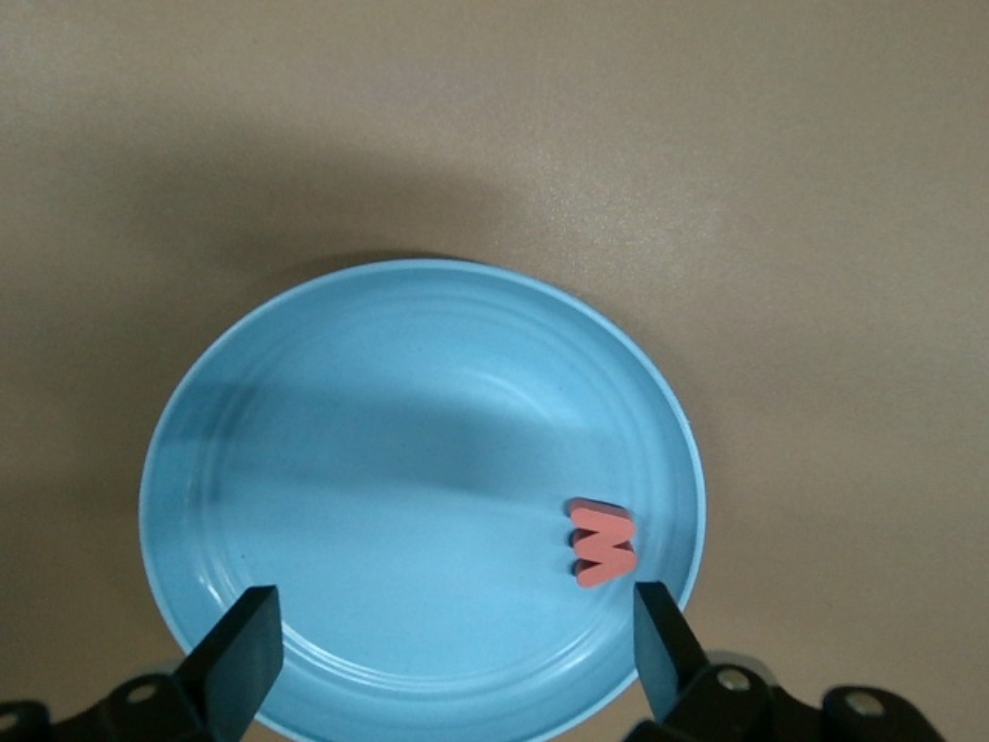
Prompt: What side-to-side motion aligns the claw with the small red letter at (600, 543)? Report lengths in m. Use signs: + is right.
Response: 0.051

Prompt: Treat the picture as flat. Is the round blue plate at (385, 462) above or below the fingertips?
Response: above

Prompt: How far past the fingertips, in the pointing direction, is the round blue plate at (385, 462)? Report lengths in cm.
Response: 6.4

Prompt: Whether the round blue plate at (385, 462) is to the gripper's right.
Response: no

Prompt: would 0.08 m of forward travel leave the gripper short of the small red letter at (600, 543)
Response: no

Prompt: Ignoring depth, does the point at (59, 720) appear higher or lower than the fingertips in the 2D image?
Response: lower

